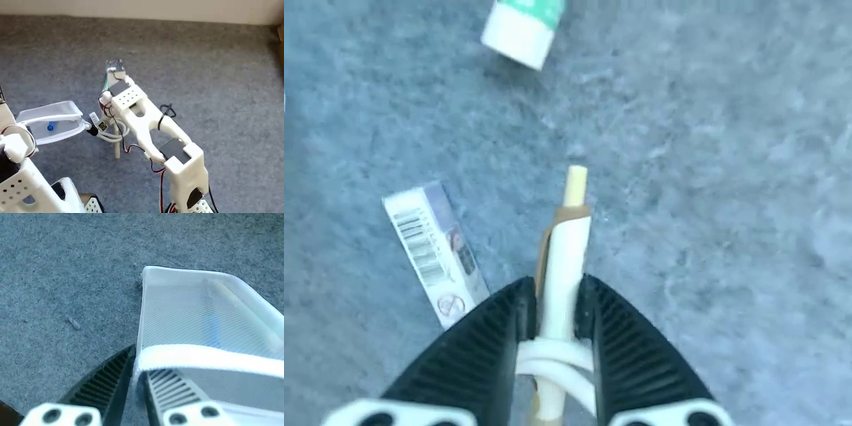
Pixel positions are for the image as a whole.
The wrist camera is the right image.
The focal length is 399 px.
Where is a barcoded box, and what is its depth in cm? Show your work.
Position in the image: (436, 253)
Edge pixels: (413, 264), (464, 239)
Size in the image = sqrt((464 - 413)^2 + (264 - 239)^2) = 57 px
Real size ≈ 2.0 cm
Distance from the camera = focal length * real size / size in the image = 399 * 2.0 / 57 = 14.0 cm
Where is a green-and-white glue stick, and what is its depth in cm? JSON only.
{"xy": [522, 26], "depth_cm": 11.6}
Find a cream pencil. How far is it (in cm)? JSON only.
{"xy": [566, 240], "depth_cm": 12.3}
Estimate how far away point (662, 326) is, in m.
0.157
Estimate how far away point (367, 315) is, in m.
0.169
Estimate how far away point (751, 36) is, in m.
0.127
